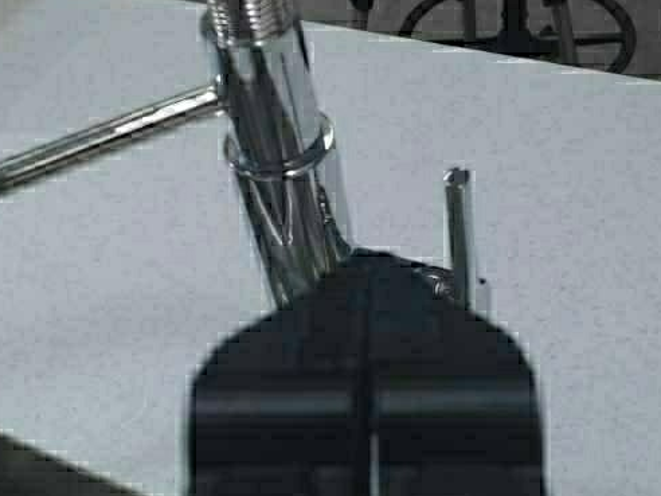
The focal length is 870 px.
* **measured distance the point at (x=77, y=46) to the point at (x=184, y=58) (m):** 0.120
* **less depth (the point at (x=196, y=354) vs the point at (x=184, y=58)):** point at (x=196, y=354)
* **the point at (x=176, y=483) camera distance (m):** 0.505
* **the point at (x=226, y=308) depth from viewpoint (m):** 0.589
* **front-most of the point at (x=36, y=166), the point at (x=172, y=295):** point at (x=36, y=166)
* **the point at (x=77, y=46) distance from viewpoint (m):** 0.863
